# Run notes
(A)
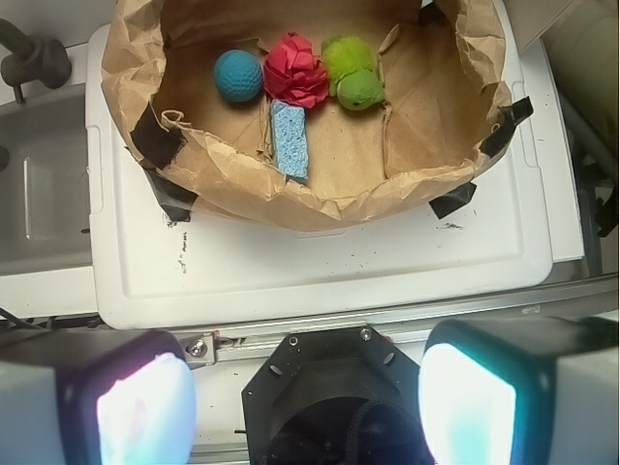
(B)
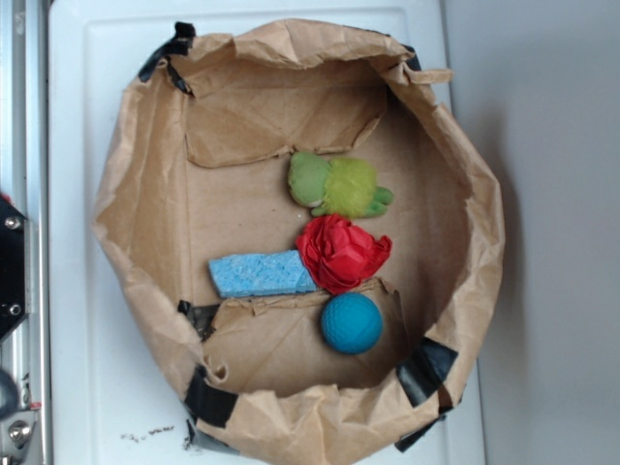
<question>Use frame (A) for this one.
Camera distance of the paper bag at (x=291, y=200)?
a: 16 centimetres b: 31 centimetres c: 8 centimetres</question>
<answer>a</answer>
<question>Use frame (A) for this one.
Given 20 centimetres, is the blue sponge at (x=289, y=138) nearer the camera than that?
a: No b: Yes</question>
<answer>a</answer>
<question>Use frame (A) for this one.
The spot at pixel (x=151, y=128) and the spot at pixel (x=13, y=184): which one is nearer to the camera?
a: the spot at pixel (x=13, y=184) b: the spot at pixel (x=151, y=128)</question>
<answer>b</answer>
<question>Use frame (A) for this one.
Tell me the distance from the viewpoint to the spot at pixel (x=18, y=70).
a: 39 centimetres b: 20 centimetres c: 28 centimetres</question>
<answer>c</answer>
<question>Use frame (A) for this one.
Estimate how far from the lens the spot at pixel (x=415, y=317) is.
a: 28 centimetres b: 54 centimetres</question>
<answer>a</answer>
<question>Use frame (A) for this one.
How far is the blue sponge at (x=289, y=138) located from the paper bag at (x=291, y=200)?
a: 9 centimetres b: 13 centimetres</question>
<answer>b</answer>
